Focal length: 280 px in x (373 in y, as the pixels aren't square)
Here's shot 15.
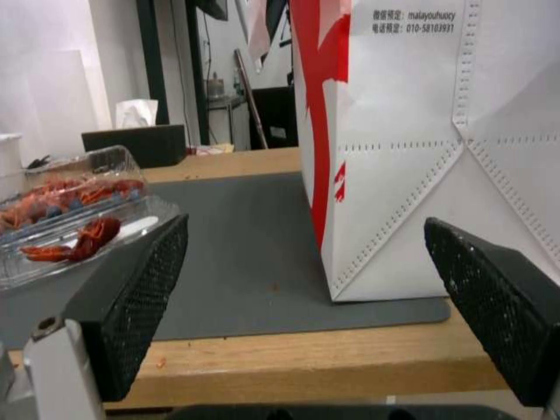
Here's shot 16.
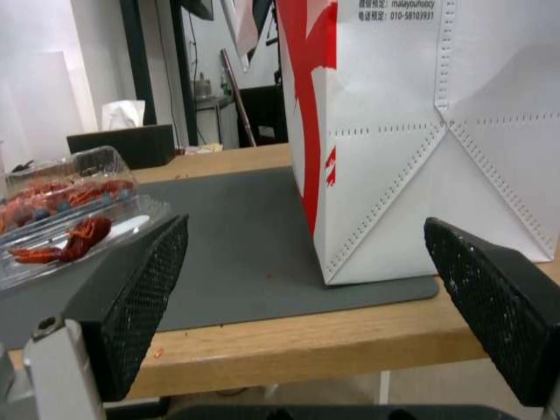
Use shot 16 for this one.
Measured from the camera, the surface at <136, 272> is 0.09 metres away.
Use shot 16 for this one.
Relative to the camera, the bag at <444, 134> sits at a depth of 0.22 metres.
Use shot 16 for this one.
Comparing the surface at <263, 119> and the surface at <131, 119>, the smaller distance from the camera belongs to the surface at <131, 119>.
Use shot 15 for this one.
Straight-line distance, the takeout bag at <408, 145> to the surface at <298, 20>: 0.16 metres.
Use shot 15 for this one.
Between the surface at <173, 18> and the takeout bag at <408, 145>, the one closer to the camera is the takeout bag at <408, 145>.
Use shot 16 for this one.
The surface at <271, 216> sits 0.41 metres from the camera.
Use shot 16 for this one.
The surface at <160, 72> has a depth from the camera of 1.14 metres.
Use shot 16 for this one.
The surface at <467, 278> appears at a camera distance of 0.09 metres.
